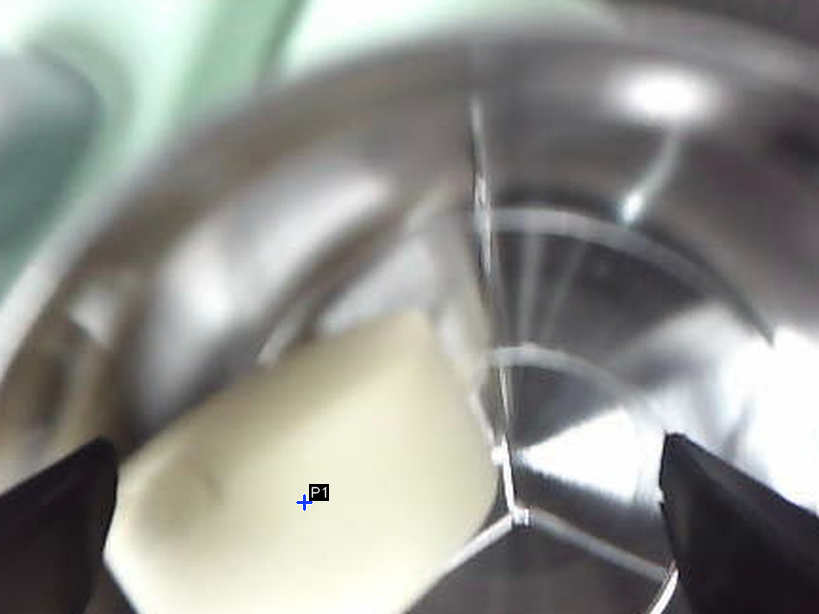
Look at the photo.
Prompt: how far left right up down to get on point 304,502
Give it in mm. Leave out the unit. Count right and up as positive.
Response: -12, -2

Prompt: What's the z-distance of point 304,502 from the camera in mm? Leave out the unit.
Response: 118

